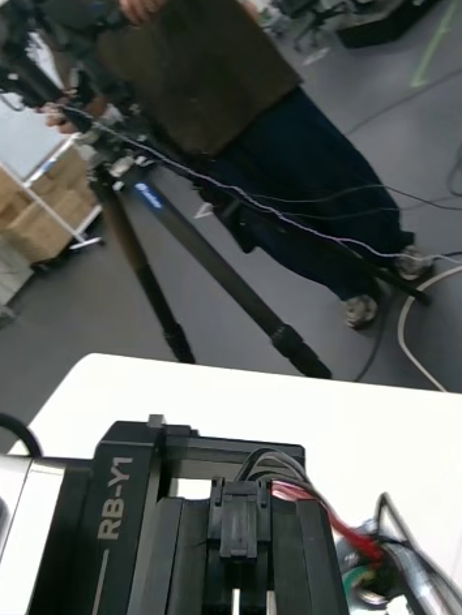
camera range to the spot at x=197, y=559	9.3 cm
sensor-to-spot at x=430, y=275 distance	167.7 cm
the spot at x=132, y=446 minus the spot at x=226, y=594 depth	11.5 cm
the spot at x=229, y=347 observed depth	224.2 cm
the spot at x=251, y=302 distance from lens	95.2 cm
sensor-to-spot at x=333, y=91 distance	345.9 cm
